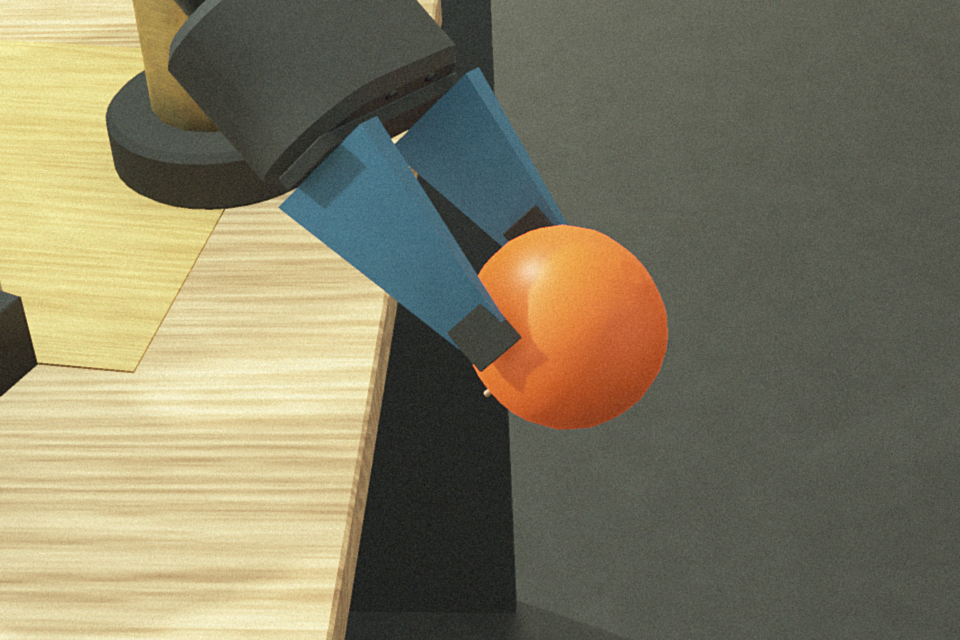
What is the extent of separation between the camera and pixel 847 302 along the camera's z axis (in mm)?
2363

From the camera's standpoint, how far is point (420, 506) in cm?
184.1

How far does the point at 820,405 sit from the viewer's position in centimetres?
219.3

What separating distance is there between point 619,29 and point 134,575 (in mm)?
2420

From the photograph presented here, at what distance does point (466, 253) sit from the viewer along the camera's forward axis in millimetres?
1639

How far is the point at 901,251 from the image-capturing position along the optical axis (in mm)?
2454

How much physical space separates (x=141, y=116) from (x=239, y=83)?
36.1 centimetres

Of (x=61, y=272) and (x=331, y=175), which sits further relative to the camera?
(x=61, y=272)

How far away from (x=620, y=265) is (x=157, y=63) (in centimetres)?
37.9

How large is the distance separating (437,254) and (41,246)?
37.3 cm

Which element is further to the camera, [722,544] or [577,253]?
[722,544]

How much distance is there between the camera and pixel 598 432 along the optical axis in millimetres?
2170

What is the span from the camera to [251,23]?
0.59 m

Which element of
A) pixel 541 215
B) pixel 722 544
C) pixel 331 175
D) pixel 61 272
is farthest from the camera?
pixel 722 544

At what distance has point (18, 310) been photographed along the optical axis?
80.3 centimetres

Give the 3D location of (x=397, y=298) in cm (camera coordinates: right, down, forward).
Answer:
(-2.9, -0.8, 61.5)

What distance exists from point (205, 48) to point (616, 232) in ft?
6.39

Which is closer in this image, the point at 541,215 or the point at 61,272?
the point at 541,215

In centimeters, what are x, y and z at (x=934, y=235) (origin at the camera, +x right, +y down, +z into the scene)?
(65.1, -12.1, 248.2)

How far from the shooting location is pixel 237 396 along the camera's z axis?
0.80m

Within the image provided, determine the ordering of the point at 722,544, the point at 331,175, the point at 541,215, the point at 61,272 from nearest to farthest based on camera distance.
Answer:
the point at 331,175, the point at 541,215, the point at 61,272, the point at 722,544

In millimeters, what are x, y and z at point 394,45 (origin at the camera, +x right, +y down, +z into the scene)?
(-31, -100, 633)

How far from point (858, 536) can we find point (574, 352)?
4.832 feet
